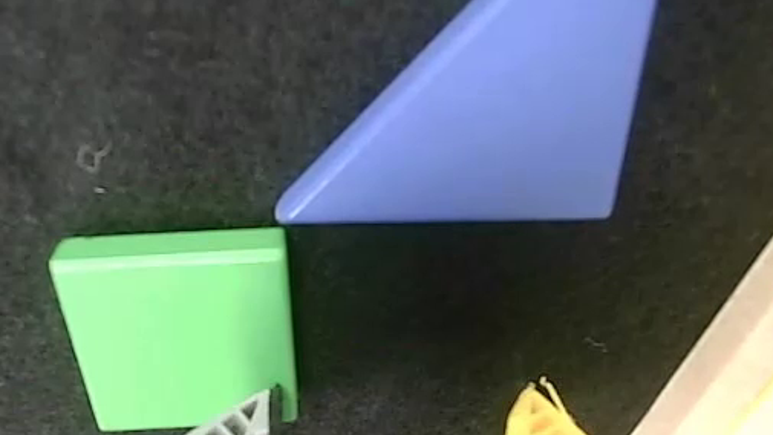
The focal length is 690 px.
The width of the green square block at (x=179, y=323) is 3.5 centimetres.
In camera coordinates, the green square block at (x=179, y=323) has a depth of 11.0 centimetres.
